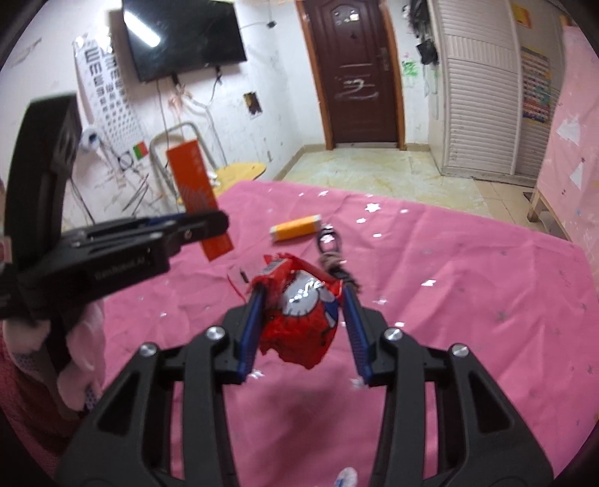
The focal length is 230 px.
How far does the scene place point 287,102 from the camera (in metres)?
2.159

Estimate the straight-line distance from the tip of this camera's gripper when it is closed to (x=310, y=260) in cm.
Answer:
9.8

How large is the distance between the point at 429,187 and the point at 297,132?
5.192 feet

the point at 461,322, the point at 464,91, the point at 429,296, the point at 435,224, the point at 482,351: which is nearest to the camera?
the point at 482,351

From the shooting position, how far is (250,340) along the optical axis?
78mm

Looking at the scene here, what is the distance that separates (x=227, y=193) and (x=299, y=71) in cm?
232.5

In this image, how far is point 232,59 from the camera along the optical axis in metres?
1.174

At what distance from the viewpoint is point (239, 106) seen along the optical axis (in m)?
1.456

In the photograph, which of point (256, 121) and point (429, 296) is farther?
point (256, 121)

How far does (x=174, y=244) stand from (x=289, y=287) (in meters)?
0.072

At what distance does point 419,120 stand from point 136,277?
259.6 centimetres

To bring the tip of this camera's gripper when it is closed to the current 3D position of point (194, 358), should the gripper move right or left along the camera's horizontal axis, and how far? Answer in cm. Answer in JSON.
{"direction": "left", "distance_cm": 3.6}

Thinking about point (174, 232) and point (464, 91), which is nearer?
point (174, 232)

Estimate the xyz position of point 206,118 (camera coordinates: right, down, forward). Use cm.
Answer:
(-58.4, -70.7, 117.2)

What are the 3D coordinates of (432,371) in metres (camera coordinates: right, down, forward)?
(0.045, 0.047, 0.061)

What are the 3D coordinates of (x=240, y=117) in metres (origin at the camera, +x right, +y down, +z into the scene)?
(-0.461, -0.873, 1.490)

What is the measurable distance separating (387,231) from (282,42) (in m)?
2.577

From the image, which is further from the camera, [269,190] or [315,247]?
[269,190]

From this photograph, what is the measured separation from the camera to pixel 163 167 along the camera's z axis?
926mm

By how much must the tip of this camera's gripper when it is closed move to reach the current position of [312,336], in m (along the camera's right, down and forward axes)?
(0.003, 0.010, -0.029)

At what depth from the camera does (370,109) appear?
2.124 m

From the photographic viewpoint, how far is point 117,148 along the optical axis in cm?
68.9

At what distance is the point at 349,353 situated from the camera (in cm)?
14.8

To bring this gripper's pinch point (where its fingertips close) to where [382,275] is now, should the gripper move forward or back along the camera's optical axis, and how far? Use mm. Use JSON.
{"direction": "forward", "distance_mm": 67}

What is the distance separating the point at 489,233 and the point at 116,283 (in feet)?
1.035

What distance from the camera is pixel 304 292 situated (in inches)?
4.37

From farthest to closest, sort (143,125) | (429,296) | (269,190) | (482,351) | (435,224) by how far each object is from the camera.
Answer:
1. (143,125)
2. (269,190)
3. (435,224)
4. (429,296)
5. (482,351)
